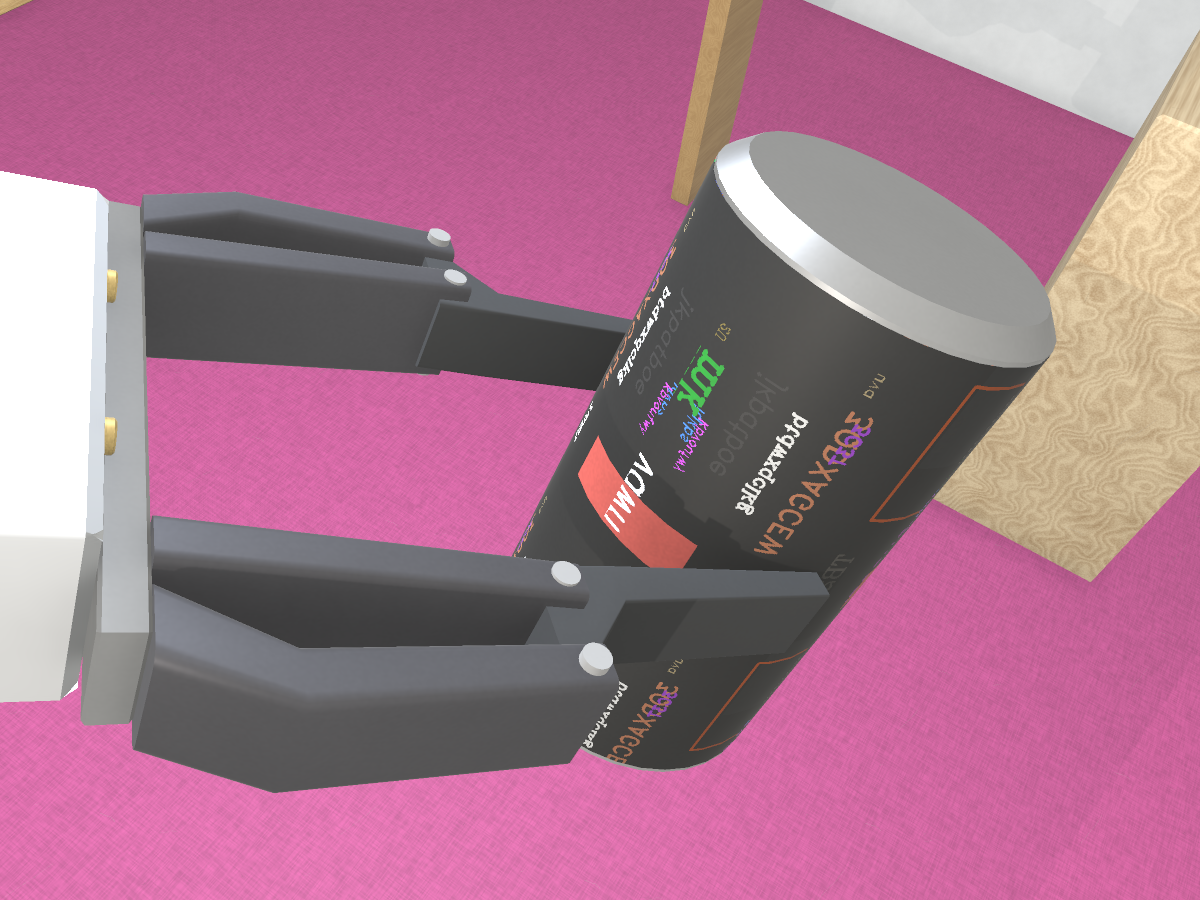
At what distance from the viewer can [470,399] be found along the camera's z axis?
5.237 ft

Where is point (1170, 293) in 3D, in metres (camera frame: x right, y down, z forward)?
(0.641, -0.176, 1.158)

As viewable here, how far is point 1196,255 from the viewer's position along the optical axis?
3.657ft

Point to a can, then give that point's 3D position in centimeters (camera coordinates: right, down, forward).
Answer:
[785,407], at (2.9, -0.7, 16.3)

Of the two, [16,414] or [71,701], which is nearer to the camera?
[16,414]

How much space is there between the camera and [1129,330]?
121.4cm

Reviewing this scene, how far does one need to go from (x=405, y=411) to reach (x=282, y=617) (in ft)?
4.77

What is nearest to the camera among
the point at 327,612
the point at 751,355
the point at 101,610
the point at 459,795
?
the point at 101,610

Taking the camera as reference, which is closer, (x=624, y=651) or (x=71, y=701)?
(x=624, y=651)

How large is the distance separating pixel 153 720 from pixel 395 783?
1.17 metres

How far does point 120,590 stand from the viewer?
12.2 cm

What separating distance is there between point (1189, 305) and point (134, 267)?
1239 mm

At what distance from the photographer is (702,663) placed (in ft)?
0.65

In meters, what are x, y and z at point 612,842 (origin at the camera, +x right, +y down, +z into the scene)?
(0.015, 0.460, 1.206)

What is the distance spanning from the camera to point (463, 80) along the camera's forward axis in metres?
2.12

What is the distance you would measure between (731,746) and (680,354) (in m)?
1.20

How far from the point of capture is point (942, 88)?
2.29 metres

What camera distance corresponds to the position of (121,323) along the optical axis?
0.514 feet
